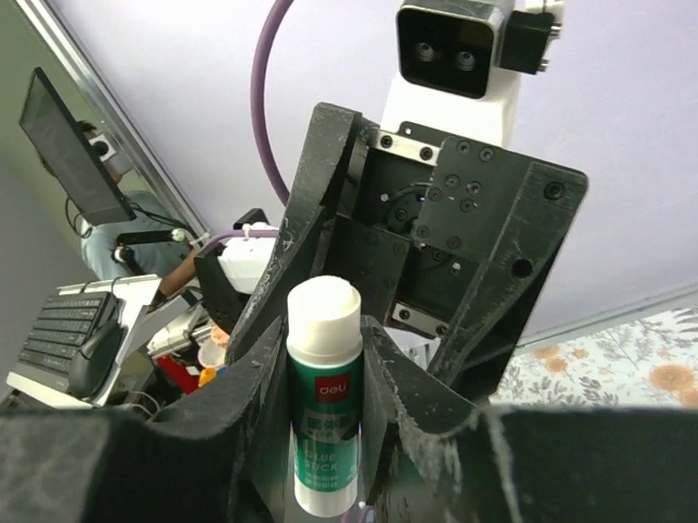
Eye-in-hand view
Prompt: Please give distance of pixel (22, 295) from pixel (8, 92). Report lengths in centimetres. Answer in JSON.
Response: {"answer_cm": 102.2}

Prompt: Relative to pixel (300, 467), how far back does pixel (22, 295) sit in centimetres? Answer in JSON.
Response: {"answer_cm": 193.0}

Prompt: What distance separates pixel (553, 202) from pixel (300, 467) in centimetres? Answer in JSON.
Response: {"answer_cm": 13.2}

Prompt: how far away is pixel (98, 167) from the camera in this shot
Report lengths in centimetres. Answer in JSON.
Response: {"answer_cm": 58.1}

Prompt: Using depth, how far is pixel (284, 472) from pixel (98, 167) in centimetres? Answer in JSON.
Response: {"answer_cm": 58.4}

Prompt: From the camera, how far is pixel (8, 92) in centimetres? Answer in JSON.
Response: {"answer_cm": 222.9}

Prompt: please estimate depth for pixel (553, 202)
Report lengths in centimetres. Answer in JSON.
Response: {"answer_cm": 18.3}

